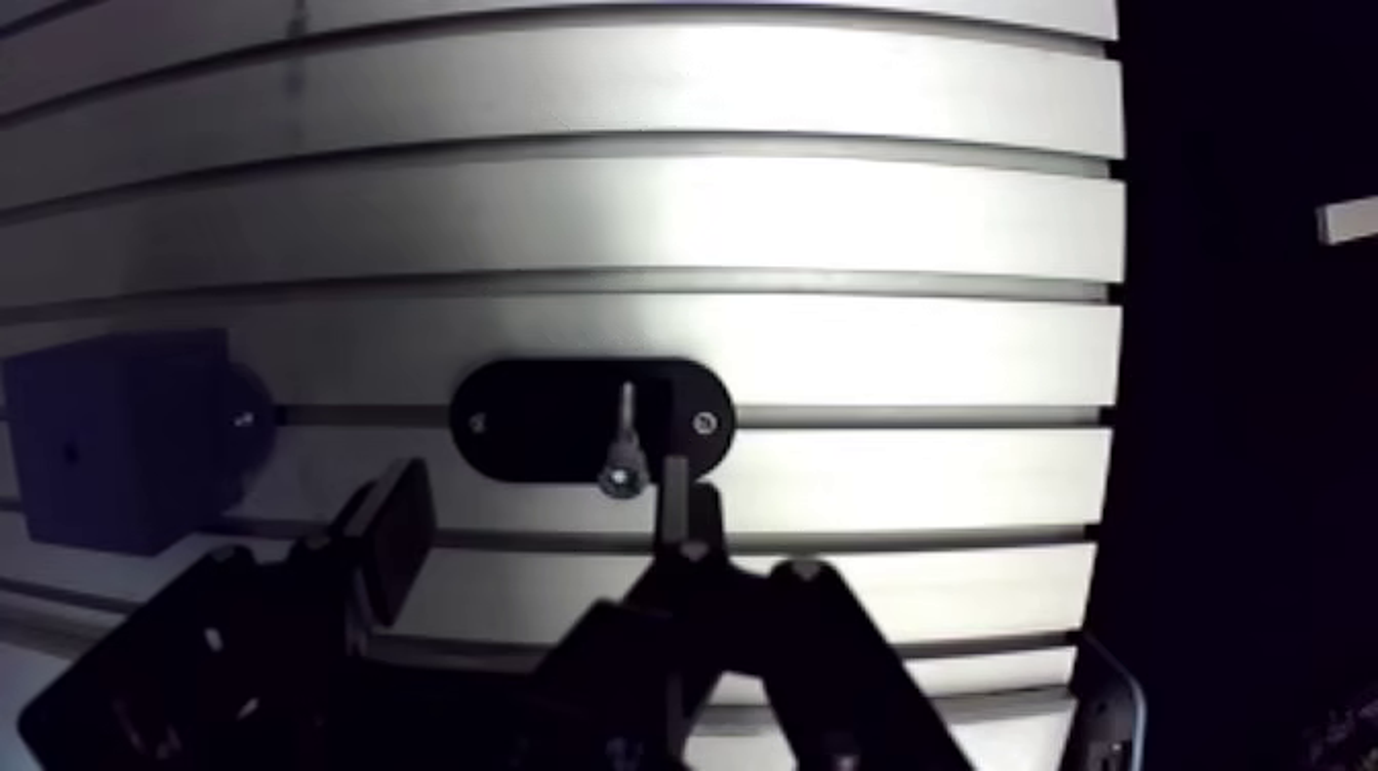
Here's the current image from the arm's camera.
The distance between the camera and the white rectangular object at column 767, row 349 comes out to 28.3 centimetres.
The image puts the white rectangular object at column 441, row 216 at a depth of 27.5 centimetres.
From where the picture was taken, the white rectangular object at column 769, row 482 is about 29.3 centimetres away.
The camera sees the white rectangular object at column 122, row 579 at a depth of 31.1 centimetres.
